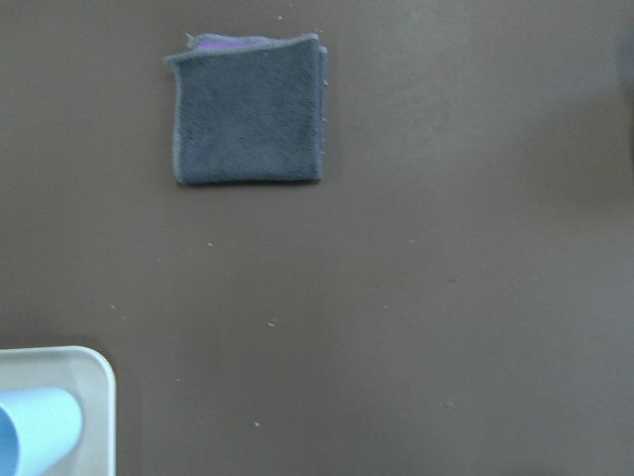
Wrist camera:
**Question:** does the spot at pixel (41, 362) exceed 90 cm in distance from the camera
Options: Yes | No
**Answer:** No

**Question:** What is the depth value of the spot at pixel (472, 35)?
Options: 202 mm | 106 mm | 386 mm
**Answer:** 386 mm

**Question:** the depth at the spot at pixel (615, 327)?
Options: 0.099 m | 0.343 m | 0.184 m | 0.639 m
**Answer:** 0.343 m

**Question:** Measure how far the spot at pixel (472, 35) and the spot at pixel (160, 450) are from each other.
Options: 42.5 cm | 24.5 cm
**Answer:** 42.5 cm

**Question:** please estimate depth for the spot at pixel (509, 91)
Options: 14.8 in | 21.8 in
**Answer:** 14.8 in

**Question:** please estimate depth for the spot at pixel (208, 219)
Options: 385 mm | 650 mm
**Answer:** 385 mm

